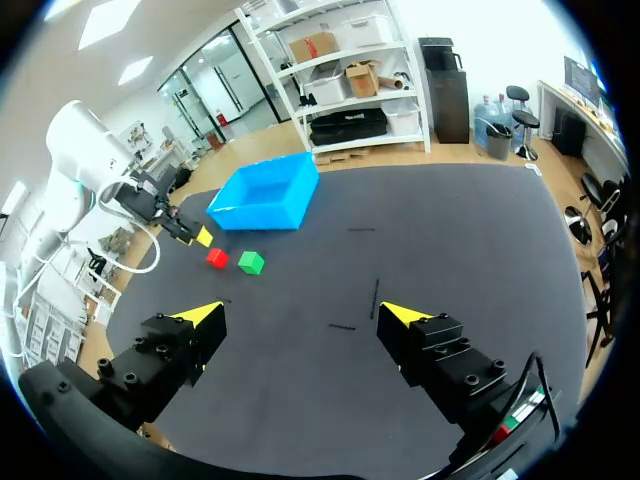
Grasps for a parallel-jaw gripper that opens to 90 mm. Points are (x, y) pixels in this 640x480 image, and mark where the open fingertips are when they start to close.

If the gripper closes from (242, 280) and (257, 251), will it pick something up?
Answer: Yes

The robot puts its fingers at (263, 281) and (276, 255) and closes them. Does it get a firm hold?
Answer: No

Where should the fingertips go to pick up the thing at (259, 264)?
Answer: [[248, 278], [260, 253]]

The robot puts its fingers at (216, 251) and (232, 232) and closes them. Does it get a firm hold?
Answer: No

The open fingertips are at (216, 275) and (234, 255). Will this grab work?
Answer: No

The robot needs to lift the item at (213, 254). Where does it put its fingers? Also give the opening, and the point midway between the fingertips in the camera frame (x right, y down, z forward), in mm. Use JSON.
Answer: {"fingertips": [[211, 270], [228, 250]], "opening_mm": 58, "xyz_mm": [-188, 58, 421]}

